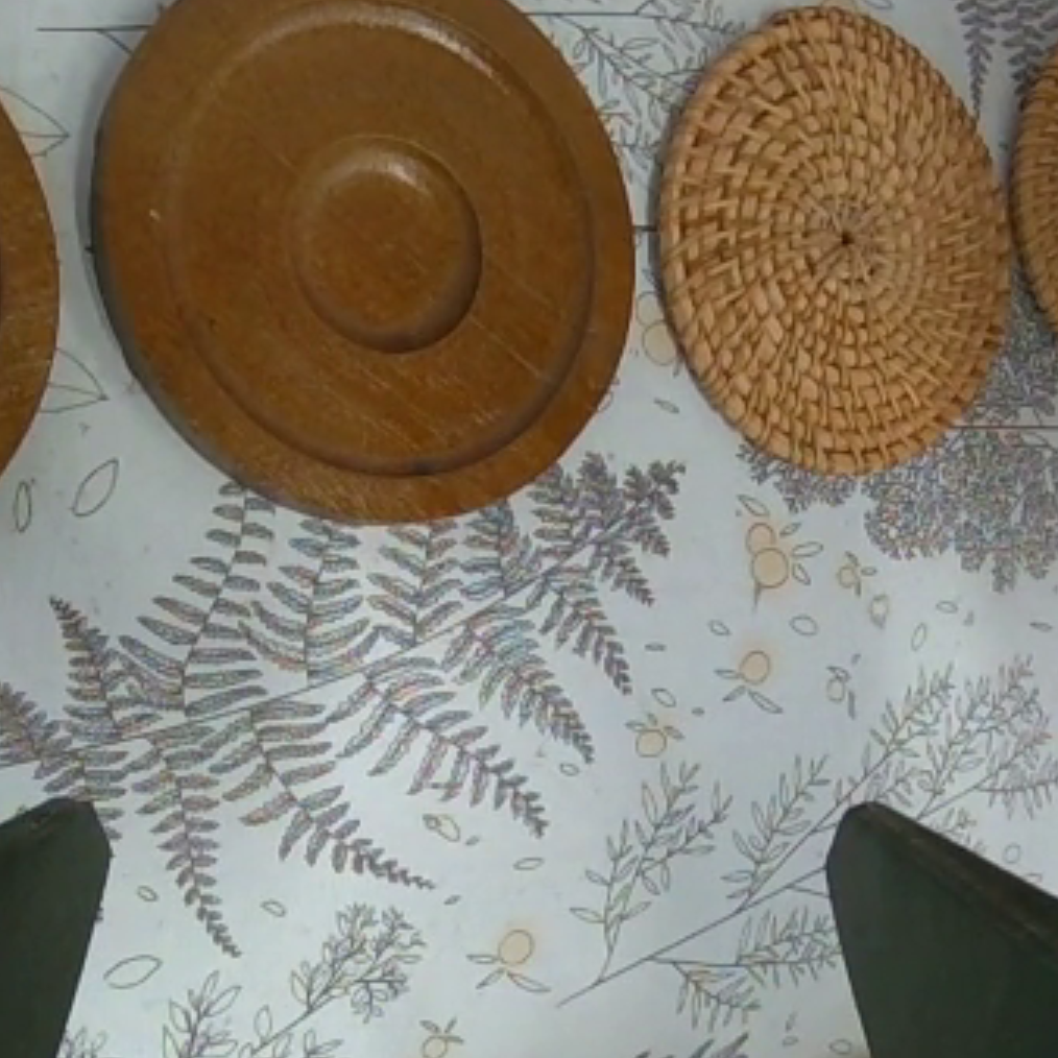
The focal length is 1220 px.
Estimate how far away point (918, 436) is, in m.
0.302
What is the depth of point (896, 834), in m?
0.131
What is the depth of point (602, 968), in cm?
28.0
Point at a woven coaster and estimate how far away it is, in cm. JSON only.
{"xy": [837, 251], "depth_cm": 28.5}
